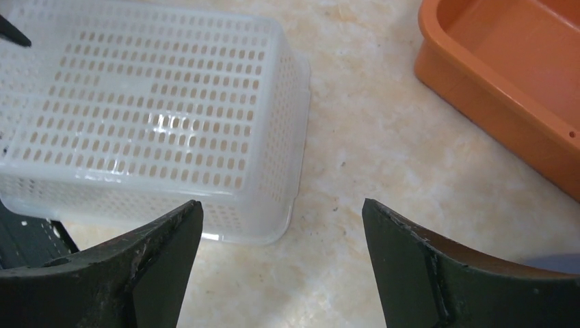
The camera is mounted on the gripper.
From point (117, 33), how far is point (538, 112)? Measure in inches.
They're about 16.2 inches apart.

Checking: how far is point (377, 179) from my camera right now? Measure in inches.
Estimated at 14.3 inches.

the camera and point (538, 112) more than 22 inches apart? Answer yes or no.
no

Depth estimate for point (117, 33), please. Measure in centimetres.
Close to 29.1 centimetres.

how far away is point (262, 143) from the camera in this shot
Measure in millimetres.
It's 271 millimetres away.

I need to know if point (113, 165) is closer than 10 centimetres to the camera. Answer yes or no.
no

